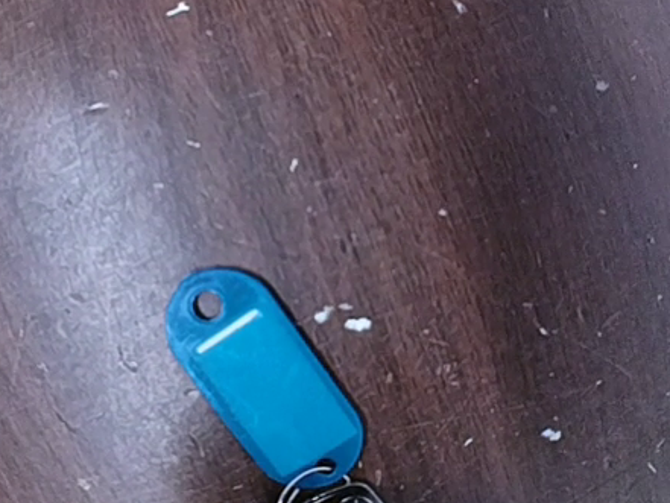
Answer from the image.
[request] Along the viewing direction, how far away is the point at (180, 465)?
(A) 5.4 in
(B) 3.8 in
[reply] B
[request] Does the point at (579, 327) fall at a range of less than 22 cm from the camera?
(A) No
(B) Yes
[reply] B
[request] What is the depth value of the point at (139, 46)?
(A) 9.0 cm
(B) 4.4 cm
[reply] A
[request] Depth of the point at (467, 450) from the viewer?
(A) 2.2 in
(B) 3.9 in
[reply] B
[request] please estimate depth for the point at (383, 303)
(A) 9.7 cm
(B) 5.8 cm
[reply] A
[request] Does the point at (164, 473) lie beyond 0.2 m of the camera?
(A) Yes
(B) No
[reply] B
